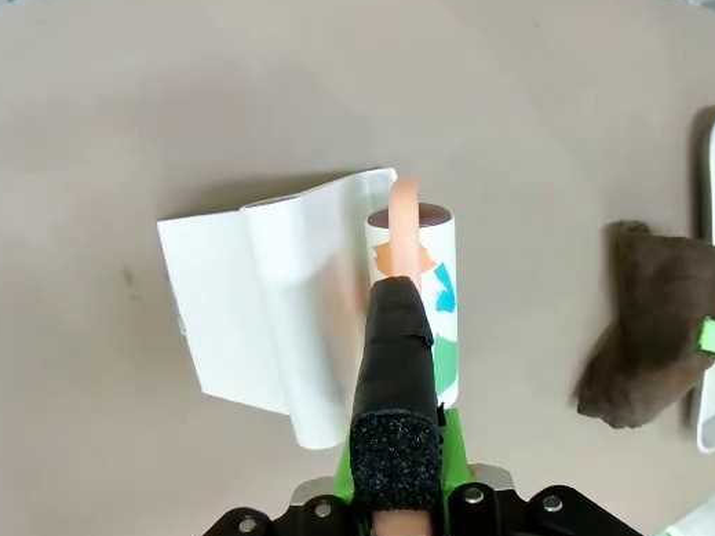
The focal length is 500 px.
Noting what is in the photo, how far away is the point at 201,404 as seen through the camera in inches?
11.04

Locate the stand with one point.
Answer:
[261,306]

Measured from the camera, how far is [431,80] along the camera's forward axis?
28.8cm

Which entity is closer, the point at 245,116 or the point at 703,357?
the point at 245,116

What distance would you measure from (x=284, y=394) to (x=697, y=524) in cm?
79.6

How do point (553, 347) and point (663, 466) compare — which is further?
point (663, 466)

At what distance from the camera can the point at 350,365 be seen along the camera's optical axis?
8.42 inches

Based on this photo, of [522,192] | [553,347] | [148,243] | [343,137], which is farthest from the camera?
[553,347]

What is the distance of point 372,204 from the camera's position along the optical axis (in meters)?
0.261

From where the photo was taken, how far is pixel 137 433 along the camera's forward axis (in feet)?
0.887

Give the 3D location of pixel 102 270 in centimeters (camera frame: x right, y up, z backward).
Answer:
(-14.0, 0.1, -25.1)

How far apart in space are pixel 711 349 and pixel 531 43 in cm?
24.2

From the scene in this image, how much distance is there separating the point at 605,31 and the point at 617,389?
27.8 centimetres

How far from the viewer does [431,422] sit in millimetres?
108

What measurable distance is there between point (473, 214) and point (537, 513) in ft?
0.777

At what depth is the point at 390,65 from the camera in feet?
0.915

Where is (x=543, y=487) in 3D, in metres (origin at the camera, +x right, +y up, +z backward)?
(0.160, -0.188, -0.379)

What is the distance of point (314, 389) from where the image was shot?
20.1 cm
